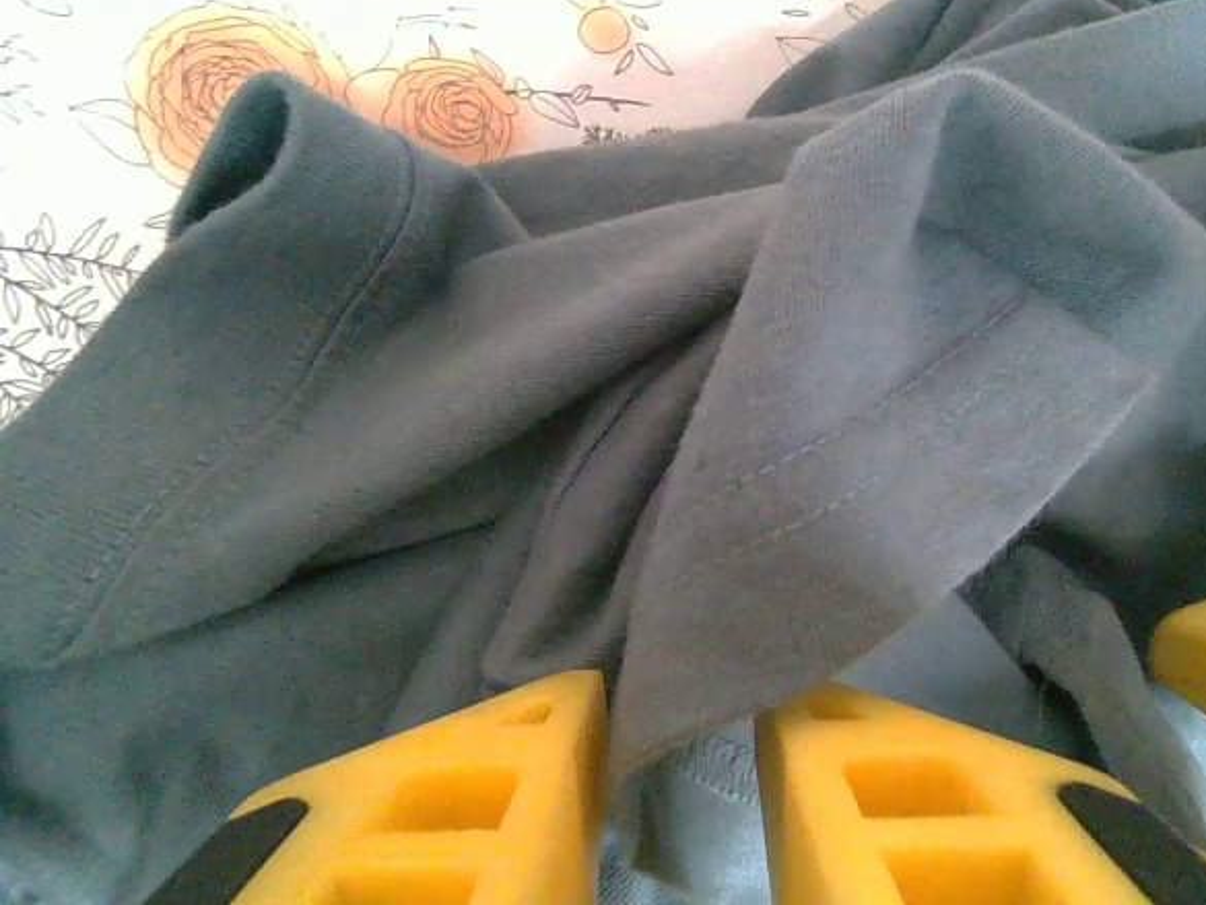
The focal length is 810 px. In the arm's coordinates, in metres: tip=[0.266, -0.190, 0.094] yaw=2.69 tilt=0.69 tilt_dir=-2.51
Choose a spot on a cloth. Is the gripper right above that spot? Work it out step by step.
Cloth: at (666, 411)
Spot straight below the gripper: (682, 705)
Offset right in the image ≈ 0.003 m
Offset up in the image ≈ 0.037 m
Image right, in the arm's axes = (cos(yaw), sin(yaw)) = (cos(2.69), sin(2.69)) = (-0.900, 0.436)
Image up, in the arm's axes = (-sin(yaw), cos(yaw)) = (-0.436, -0.900)
Move = offset right × image right + offset up × image up = 0.003 × (-0.900, 0.436) + 0.037 × (-0.436, -0.900) = (-0.019, -0.032) m
New position = tip + move = (0.266, -0.190) + (-0.019, -0.032) = (0.247, -0.222) m
Length of the move = √((-0.019)² + (-0.032)²) = 0.037 m
Lined up (within 0.02 m)? 0.037 ≥ 0.02, so no
